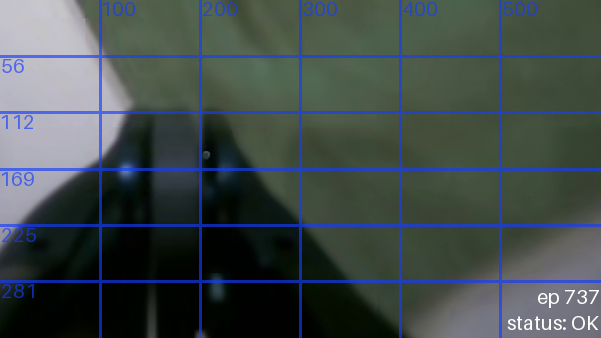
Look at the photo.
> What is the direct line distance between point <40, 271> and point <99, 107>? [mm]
approx. 106 mm
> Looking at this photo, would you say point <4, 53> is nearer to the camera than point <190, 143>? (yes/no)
no
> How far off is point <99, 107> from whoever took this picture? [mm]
approx. 172 mm
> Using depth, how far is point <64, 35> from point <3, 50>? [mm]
approx. 20 mm
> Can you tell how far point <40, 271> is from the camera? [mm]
approx. 73 mm
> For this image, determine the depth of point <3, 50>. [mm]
approx. 168 mm
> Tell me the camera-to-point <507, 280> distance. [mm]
approx. 184 mm
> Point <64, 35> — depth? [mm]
approx. 167 mm
